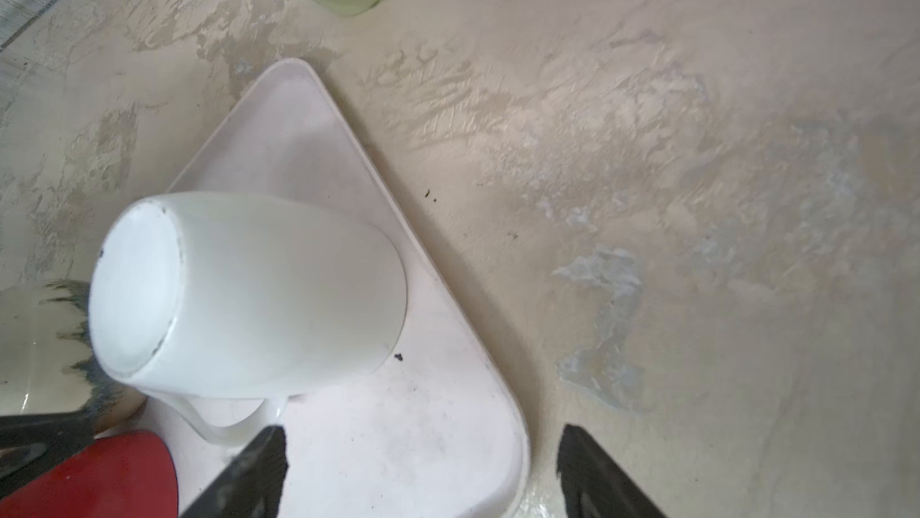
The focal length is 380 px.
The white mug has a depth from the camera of 120mm.
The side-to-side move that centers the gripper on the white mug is 53mm left.
